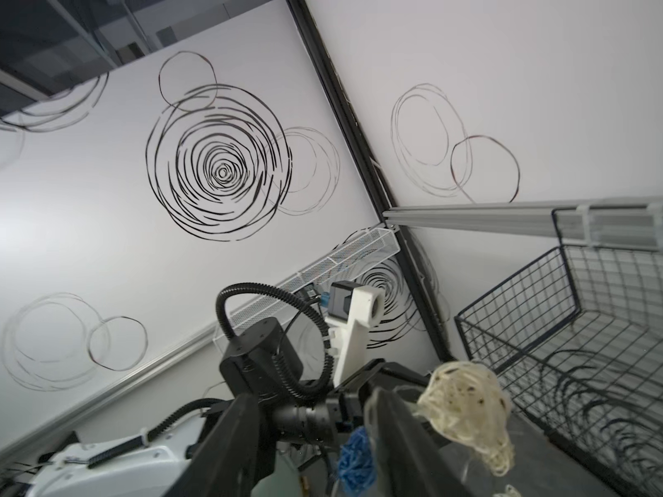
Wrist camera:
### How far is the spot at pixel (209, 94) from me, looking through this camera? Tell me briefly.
600mm or so.

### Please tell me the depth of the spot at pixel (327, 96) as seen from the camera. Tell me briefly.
About 669mm from the camera.

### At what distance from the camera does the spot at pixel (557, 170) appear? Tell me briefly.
335mm from the camera.

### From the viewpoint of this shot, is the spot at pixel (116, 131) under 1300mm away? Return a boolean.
true

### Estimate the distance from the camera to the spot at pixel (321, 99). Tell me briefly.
Its depth is about 668mm.

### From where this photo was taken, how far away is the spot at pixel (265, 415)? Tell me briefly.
Estimated at 273mm.

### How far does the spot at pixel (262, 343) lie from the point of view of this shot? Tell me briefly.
261mm.

